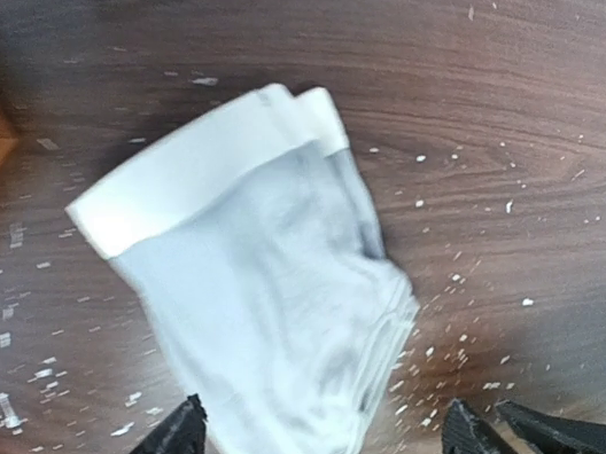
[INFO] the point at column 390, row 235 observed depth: 0.216 meters
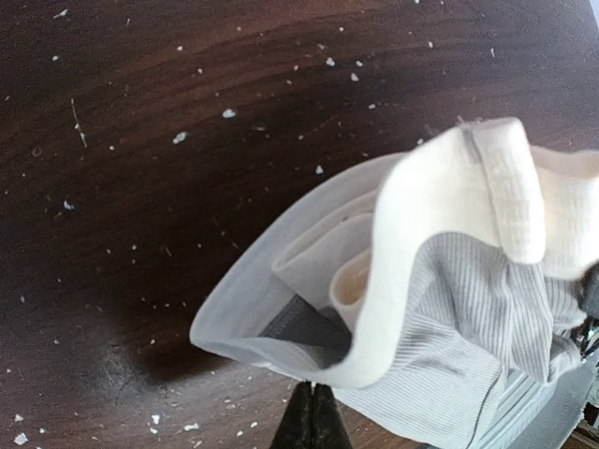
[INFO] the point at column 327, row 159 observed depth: 0.120 meters
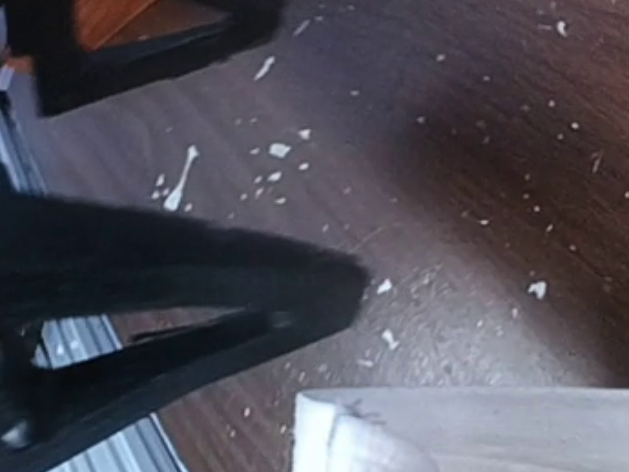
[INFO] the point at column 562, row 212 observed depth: 0.148 meters
